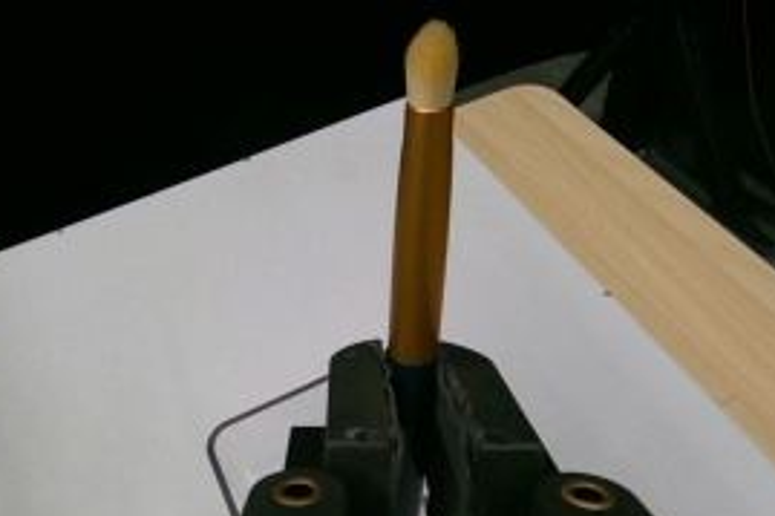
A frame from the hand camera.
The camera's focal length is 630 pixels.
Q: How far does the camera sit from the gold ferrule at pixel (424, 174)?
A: About 8.2cm.
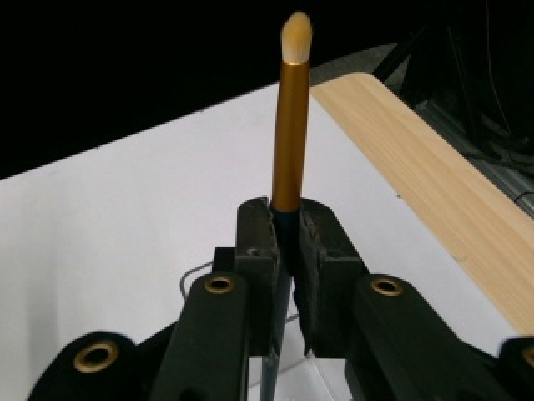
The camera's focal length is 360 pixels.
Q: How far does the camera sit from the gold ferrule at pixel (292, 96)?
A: About 8.2cm.
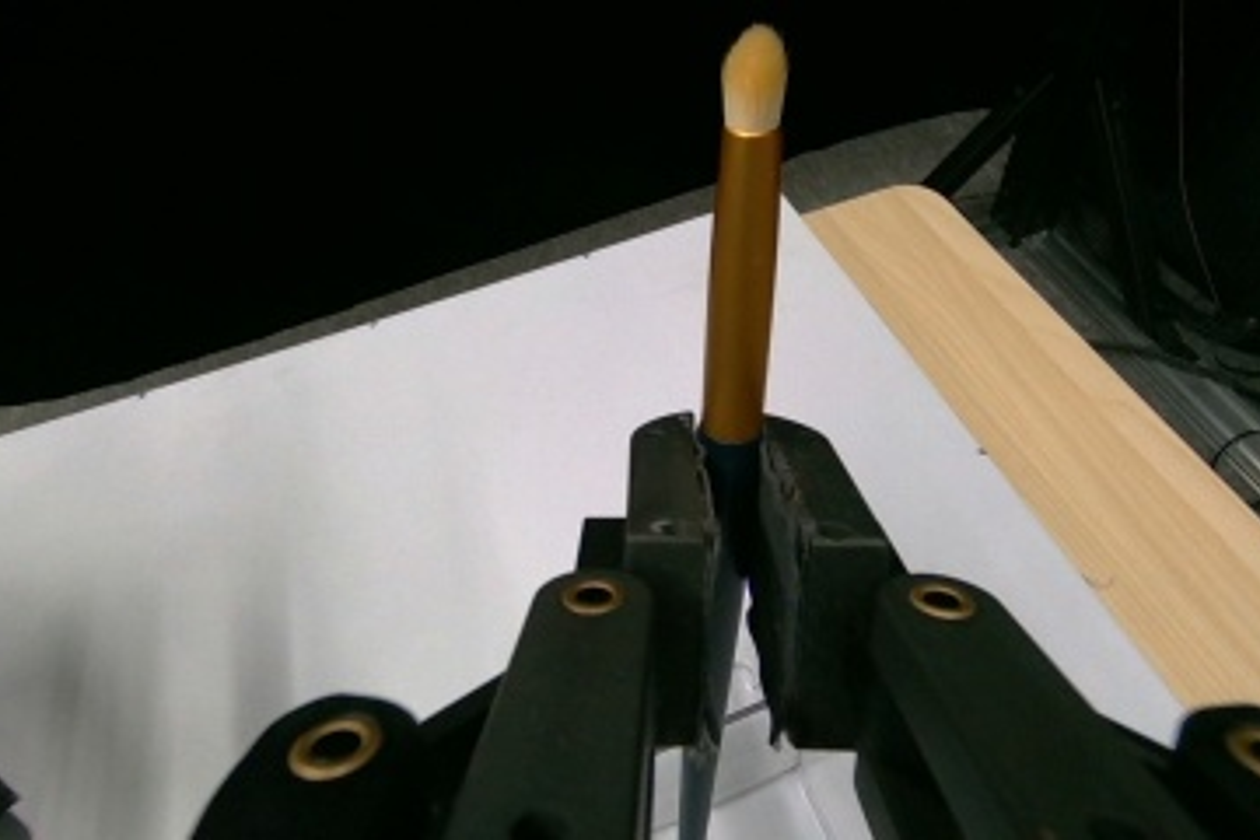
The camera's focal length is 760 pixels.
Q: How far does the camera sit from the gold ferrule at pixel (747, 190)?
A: About 8.1cm.
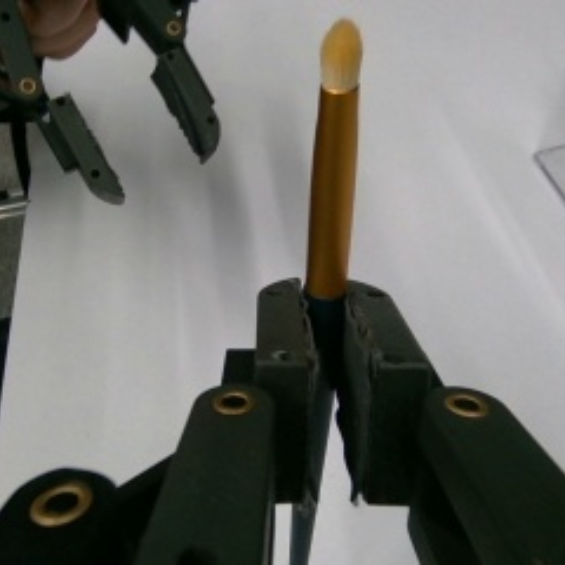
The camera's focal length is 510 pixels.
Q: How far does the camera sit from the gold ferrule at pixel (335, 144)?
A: About 8.2cm.
